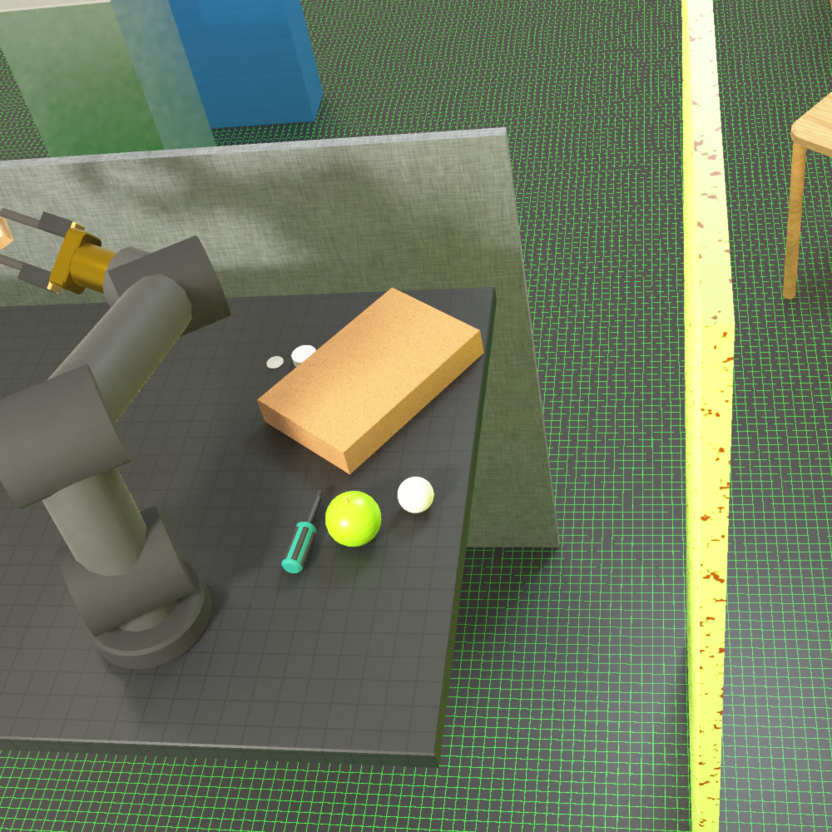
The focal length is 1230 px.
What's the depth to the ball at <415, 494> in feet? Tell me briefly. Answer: 4.7 ft from the camera.
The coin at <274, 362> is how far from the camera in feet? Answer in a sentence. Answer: I'd say 5.5 ft.
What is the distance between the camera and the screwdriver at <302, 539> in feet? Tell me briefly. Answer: Estimated at 4.7 ft.
